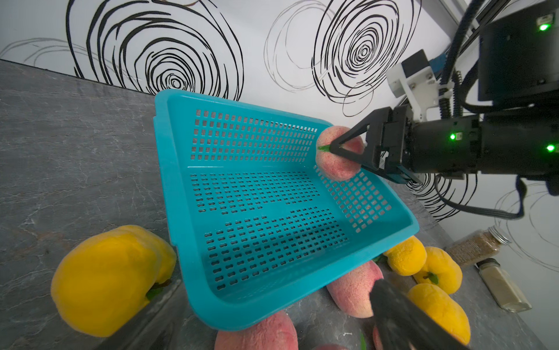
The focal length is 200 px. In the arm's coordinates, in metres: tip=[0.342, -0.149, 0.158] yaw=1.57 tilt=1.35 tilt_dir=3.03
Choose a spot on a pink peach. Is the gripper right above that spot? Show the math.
Pink peach: at (350, 289)
Spot straight below the gripper: (243, 318)
Offset right in the picture: about 0.149 m
Offset up in the picture: about 0.057 m
Picture right, in the arm's axes = (cos(yaw), sin(yaw)) = (cos(1.57), sin(1.57)) = (0.001, 1.000)
Picture up, in the arm's axes = (-sin(yaw), cos(yaw)) = (-1.000, 0.001)
Move = offset right * picture right + offset up * picture up = 0.149 * (0.001, 1.000) + 0.057 * (-1.000, 0.001) = (-0.057, 0.149) m
Goal = tip + move = (0.342, -0.149) + (-0.057, 0.149) = (0.285, 0.000) m
Length of the move = sqrt((-0.057)^2 + 0.149^2) = 0.160 m
Lined up (within 0.02 m)? 0.160 >= 0.02, so no
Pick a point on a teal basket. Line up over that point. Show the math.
Teal basket: at (272, 230)
Spot straight below the gripper: (243, 318)
Offset right in the picture: about 0.064 m
Offset up in the picture: about 0.142 m
Picture right, in the arm's axes = (cos(yaw), sin(yaw)) = (cos(1.57), sin(1.57)) = (0.001, 1.000)
Picture up, in the arm's axes = (-sin(yaw), cos(yaw)) = (-1.000, 0.001)
Move = offset right * picture right + offset up * picture up = 0.064 * (0.001, 1.000) + 0.142 * (-1.000, 0.001) = (-0.142, 0.064) m
Goal = tip + move = (0.342, -0.149) + (-0.142, 0.064) = (0.200, -0.085) m
Length of the move = sqrt((-0.142)^2 + 0.064^2) = 0.156 m
Lined up before the move (within 0.02 m)? 0.156 >= 0.02, so no
